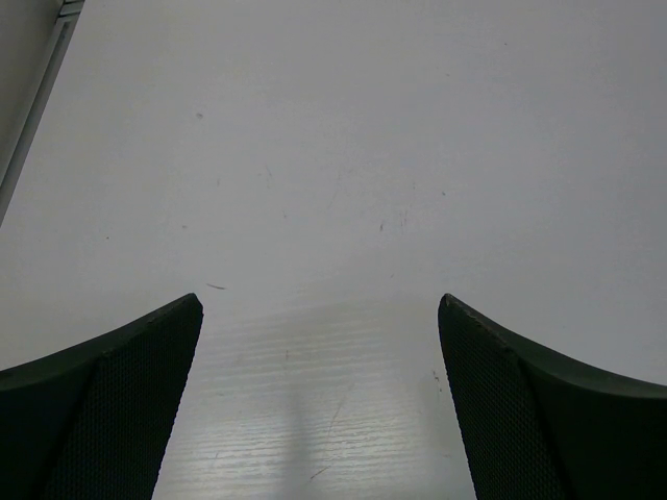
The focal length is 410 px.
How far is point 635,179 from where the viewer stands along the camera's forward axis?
264 mm

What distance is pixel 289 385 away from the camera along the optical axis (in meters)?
0.23

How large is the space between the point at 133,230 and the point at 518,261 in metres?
0.26

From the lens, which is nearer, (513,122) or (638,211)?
(638,211)

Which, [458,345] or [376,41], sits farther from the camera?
[376,41]

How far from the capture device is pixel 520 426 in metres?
0.08

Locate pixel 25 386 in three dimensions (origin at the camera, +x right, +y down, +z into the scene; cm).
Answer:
(-5.1, 2.2, 6.8)

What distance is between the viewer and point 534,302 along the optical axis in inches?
9.16

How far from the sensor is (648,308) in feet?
0.73

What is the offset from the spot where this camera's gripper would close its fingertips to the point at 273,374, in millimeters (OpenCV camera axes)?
(-28, 51, 81)

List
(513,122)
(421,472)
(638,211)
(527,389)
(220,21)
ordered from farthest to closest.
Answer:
(220,21)
(513,122)
(638,211)
(421,472)
(527,389)

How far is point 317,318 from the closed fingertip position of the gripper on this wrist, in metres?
0.10

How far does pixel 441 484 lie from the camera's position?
195 mm

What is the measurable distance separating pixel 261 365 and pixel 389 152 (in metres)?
0.17

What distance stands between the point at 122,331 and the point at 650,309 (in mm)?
258

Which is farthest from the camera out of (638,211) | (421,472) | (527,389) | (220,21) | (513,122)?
(220,21)

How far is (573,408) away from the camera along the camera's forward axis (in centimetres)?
6.3

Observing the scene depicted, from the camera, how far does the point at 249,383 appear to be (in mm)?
230

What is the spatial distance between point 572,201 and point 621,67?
5.65 inches

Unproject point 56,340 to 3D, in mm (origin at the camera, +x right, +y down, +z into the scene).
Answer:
(-176, 55, 258)

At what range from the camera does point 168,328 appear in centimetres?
11.9

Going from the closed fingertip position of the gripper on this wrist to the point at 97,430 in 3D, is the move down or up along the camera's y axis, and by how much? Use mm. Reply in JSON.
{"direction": "down", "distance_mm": 20}

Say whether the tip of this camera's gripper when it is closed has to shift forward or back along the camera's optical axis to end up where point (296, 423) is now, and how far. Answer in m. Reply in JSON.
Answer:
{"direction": "forward", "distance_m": 0.067}

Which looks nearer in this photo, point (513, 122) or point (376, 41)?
point (513, 122)

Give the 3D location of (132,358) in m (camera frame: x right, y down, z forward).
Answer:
(-0.048, 0.025, 0.098)

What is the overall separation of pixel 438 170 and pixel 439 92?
8.2 cm

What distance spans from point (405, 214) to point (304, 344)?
108mm
